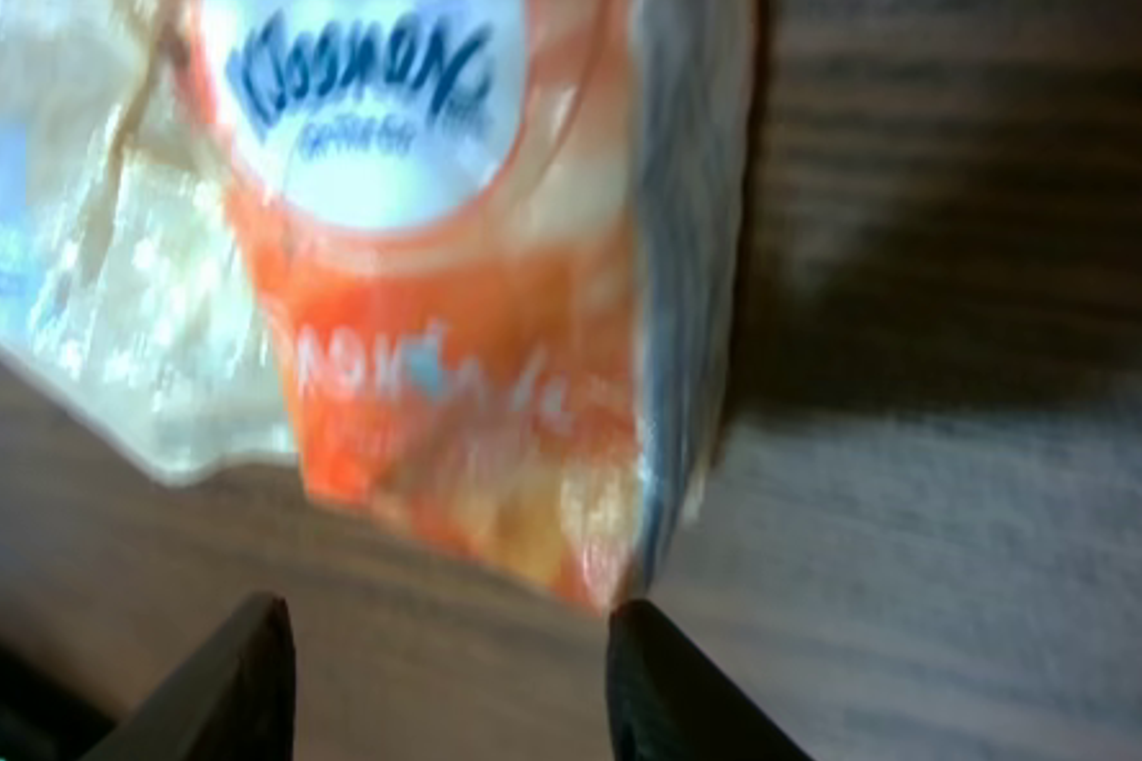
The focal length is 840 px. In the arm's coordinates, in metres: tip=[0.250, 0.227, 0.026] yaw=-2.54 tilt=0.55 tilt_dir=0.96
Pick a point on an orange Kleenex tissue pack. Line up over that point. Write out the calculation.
Orange Kleenex tissue pack: at (464, 68)
Where the gripper would land: (512, 579)
Gap right in the image ~ -0.004 m
Gap up in the image ~ 0.062 m
Image right, in the arm's axes = (cos(yaw), sin(yaw)) = (cos(-2.54), sin(-2.54)) = (-0.824, -0.566)
Image up, in the arm's axes = (-sin(yaw), cos(yaw)) = (0.566, -0.824)
Move = gap right * image right + gap up * image up = -0.004 * (-0.824, -0.566) + 0.062 * (0.566, -0.824) = (0.038, -0.049) m
Target = tip + move = (0.250, 0.227) + (0.038, -0.049) = (0.288, 0.178) m
Distance to move = sqrt(0.038**2 + (-0.049)**2) = 0.062 m
Lined up already (within 0.02 m)? 0.062 >= 0.02, so no
